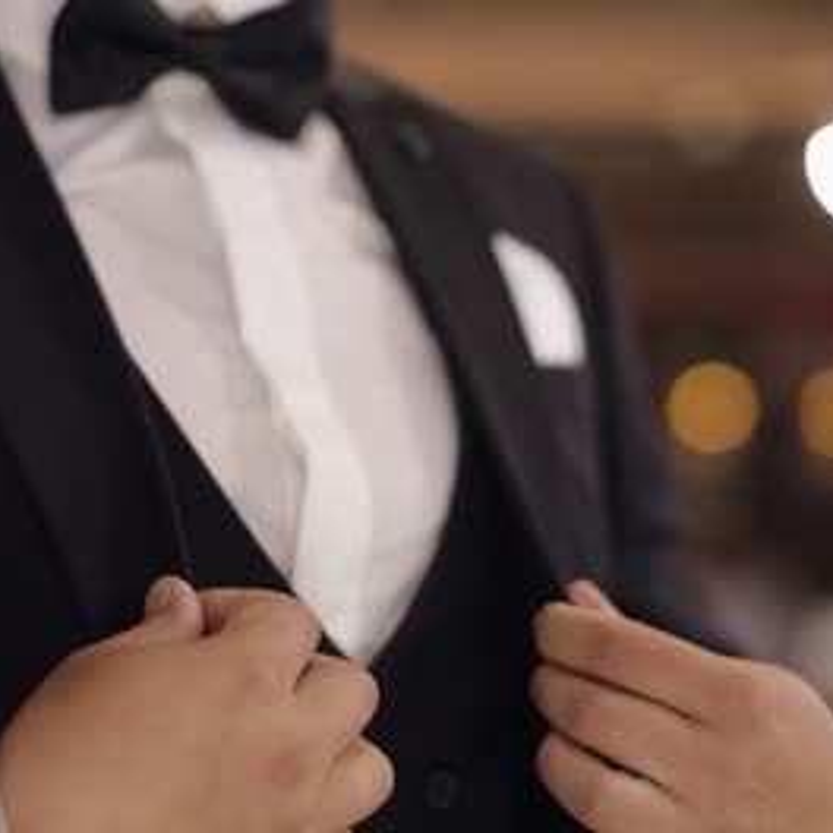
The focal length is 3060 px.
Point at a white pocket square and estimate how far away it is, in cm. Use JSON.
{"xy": [541, 304], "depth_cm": 122.5}
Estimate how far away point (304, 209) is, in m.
1.17
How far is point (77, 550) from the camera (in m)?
1.03
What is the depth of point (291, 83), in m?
1.17
